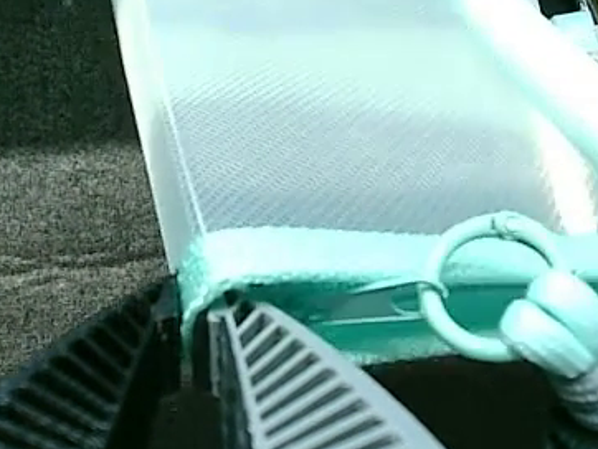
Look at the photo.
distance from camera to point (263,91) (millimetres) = 242
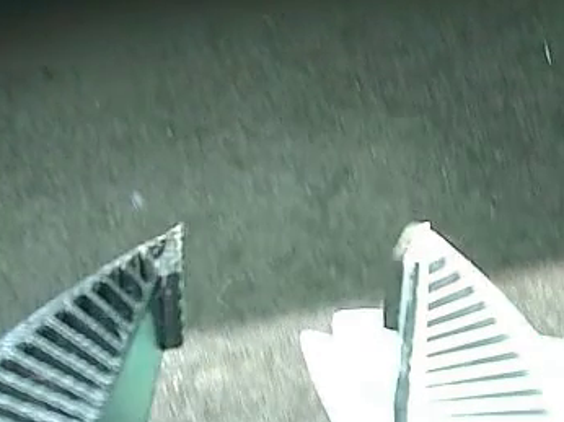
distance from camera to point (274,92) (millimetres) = 323
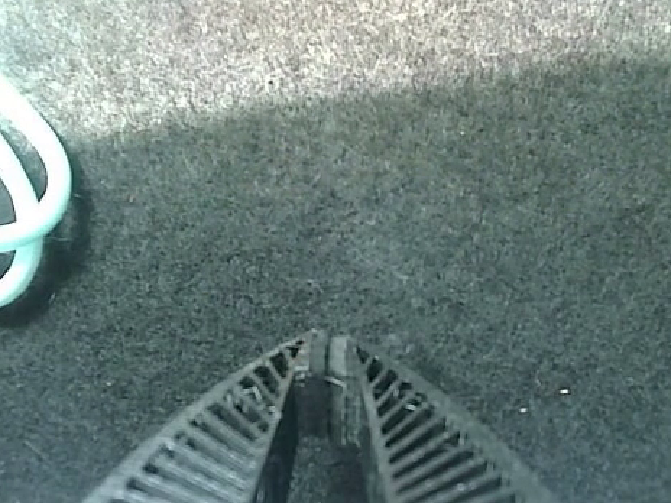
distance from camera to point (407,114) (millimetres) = 149
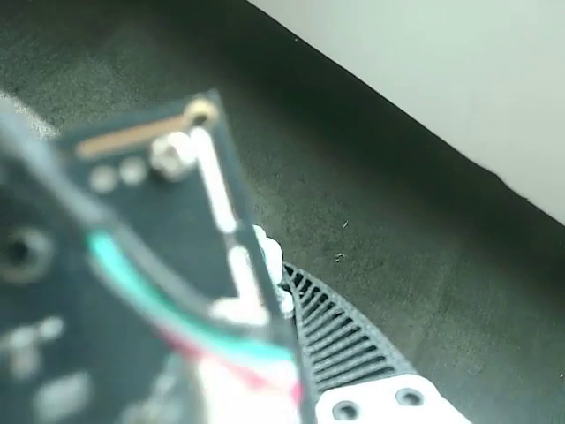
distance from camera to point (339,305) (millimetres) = 107
